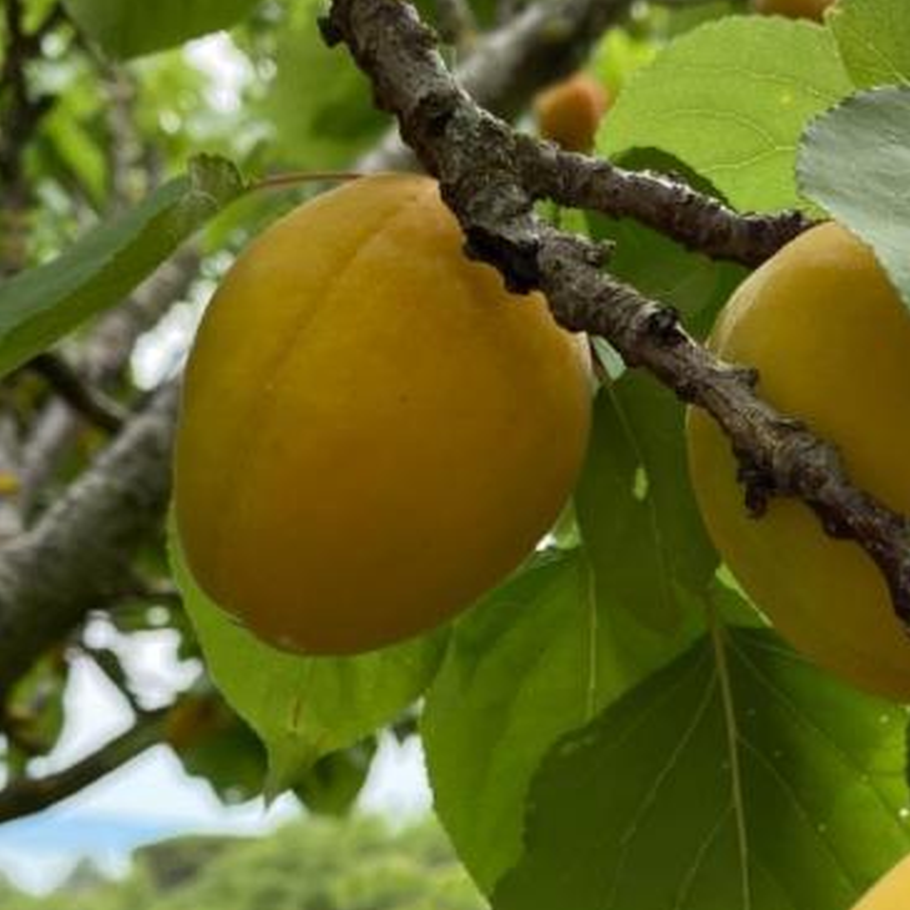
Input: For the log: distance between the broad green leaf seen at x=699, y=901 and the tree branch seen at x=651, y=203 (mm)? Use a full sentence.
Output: The direct distance between the broad green leaf seen at x=699, y=901 and the tree branch seen at x=651, y=203 works out to 73 millimetres.
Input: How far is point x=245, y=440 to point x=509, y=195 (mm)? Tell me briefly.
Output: The distance from point x=245, y=440 to point x=509, y=195 is 35 millimetres.
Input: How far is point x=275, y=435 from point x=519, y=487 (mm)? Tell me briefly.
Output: Between point x=275, y=435 and point x=519, y=487, the distance is 24 millimetres.
